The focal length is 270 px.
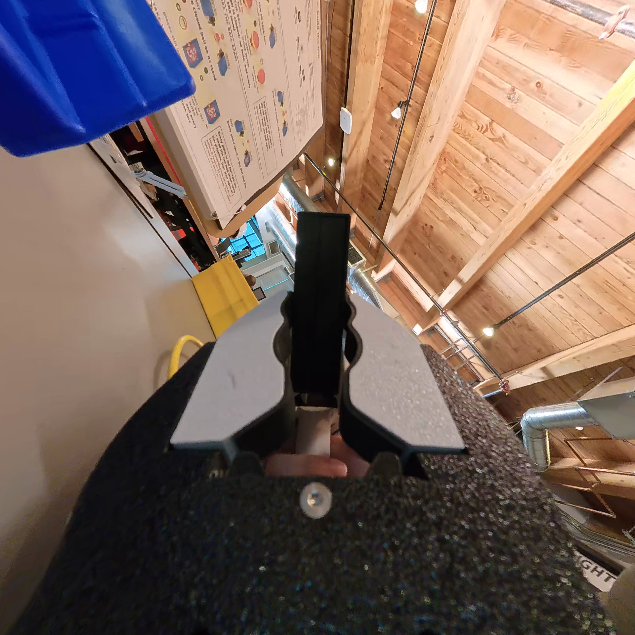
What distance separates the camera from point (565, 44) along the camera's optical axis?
5.921 feet

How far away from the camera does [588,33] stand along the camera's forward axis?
1.695m

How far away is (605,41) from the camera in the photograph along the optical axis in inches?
64.92

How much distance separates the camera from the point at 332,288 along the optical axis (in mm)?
118

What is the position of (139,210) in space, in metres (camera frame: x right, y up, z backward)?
(-0.294, 0.177, -0.441)

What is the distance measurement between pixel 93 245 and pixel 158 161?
6.043ft

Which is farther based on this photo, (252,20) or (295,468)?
(252,20)

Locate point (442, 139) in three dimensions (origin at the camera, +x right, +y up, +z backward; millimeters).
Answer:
(1308, 1858, -2785)

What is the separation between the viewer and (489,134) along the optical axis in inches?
96.76

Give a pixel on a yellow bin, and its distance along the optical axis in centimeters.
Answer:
(223, 295), 55.4 centimeters

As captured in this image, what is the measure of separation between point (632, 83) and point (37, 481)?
2.541m

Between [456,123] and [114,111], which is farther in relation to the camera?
[456,123]

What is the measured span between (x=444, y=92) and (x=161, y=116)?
9.637ft

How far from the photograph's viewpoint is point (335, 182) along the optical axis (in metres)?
4.979

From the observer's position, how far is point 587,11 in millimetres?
1318

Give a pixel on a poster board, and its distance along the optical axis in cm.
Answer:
(247, 96), 43.9 cm

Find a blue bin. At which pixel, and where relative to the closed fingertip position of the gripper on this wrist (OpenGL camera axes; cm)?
(75, 68), offset (-10.0, 9.3, 3.2)

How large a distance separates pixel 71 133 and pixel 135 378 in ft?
0.401

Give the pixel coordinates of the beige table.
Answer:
(68, 309)

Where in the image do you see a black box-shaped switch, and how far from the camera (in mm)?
(321, 275), 117 mm

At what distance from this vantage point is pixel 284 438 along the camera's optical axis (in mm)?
77

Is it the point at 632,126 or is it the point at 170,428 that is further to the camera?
the point at 632,126
